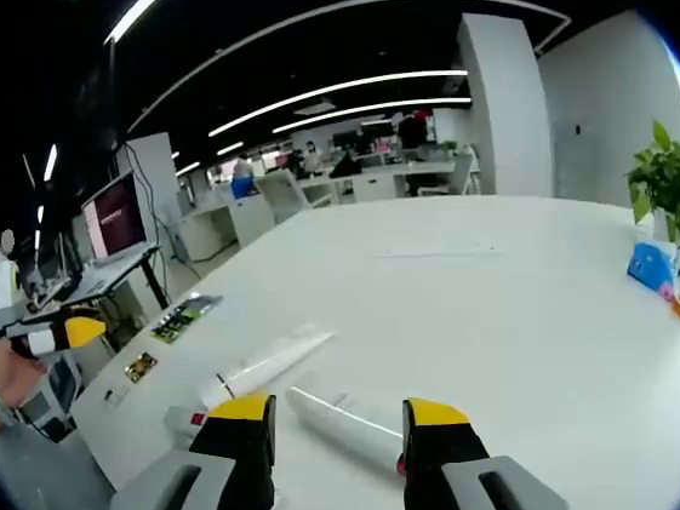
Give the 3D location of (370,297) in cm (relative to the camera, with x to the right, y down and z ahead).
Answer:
(4.7, 6.6, 39.5)

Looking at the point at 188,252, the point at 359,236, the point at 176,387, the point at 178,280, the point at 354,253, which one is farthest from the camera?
the point at 188,252

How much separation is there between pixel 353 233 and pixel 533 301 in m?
0.512

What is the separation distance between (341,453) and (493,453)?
0.428 ft

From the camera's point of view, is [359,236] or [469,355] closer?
[469,355]

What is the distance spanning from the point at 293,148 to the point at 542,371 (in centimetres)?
614.2

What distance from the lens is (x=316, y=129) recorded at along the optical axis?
17.674ft

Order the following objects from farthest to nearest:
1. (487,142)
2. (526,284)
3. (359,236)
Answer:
(487,142), (359,236), (526,284)

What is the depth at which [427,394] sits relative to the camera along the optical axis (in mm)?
210

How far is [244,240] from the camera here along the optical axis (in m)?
2.926

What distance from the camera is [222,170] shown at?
5030 millimetres

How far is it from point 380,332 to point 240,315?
0.817ft

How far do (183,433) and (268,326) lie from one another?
212 mm

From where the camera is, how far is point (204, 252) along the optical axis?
11.063 feet

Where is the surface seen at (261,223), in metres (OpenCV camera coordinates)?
(-0.867, -0.360, 2.741)

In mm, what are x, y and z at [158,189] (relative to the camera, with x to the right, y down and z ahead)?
(-2950, -1158, 3343)

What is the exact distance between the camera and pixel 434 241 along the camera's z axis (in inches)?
22.00

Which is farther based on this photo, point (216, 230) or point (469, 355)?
point (216, 230)

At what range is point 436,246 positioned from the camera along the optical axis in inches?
21.06

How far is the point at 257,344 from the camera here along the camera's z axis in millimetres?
334

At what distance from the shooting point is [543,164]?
1.971 m

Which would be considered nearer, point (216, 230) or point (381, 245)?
point (381, 245)

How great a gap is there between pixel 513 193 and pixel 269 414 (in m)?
2.933
